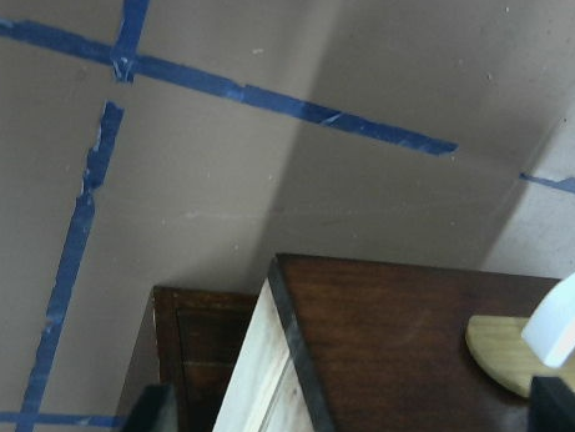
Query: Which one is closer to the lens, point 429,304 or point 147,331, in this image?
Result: point 429,304
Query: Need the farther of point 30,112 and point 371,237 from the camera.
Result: point 371,237
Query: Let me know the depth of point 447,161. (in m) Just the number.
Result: 0.328
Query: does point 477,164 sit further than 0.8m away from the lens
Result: no
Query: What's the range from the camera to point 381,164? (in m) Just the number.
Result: 0.318
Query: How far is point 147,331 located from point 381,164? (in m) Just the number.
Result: 0.156
